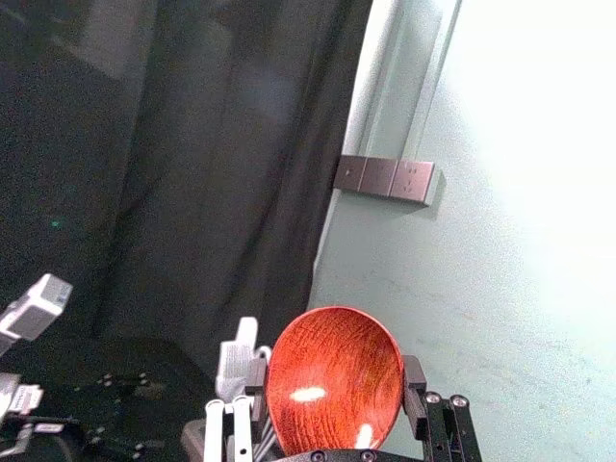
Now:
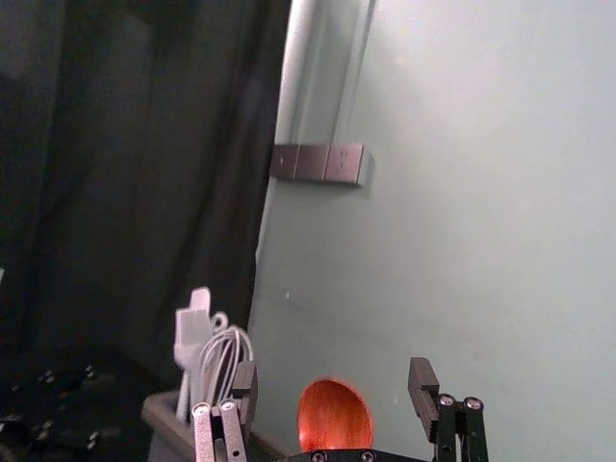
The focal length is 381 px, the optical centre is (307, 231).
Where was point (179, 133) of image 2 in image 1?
[249, 141]
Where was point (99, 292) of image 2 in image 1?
[164, 288]
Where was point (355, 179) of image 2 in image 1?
[422, 198]
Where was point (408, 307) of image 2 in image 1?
[468, 341]
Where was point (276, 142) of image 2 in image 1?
[343, 153]
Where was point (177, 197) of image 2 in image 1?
[242, 203]
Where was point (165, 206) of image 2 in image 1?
[230, 211]
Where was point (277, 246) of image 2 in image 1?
[336, 259]
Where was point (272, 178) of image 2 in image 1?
[337, 189]
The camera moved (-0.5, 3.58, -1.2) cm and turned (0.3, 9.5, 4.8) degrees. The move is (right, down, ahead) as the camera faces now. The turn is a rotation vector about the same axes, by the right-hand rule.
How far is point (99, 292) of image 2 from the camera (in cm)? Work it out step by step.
Match in image 1: (164, 288)
Lens distortion: small
With the camera's turn undone = (164, 288) rotated by (-0.3, -9.5, -4.8) degrees = (92, 310)
Parallax in y = 310 − 292 = 18 px
Pixels from centre = 310 − 231 = 79 px
Depth = (focal length × move down − pixels from centre × move ahead) / parallax = (381 × 3.58 − 79 × (-1.2)) / 18 = (1363.98 − (-94.8)) / 18 = 1458.78 / 18 = 81.0 cm
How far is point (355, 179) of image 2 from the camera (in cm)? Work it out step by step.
Match in image 1: (422, 198)
Lens distortion: small
With the camera's turn undone = (422, 198) rotated by (-0.3, -9.5, -4.8) degrees = (353, 195)
Parallax in y = 195 − 179 = 16 px
Pixels from centre = 195 − 231 = -36 px
Depth = (focal length × move down − pixels from centre × move ahead) / parallax = (381 × 3.58 − (-36) × (-1.2)) / 16 = (1363.98 − 43.2) / 16 = 1320.78 / 16 = 82.5 cm
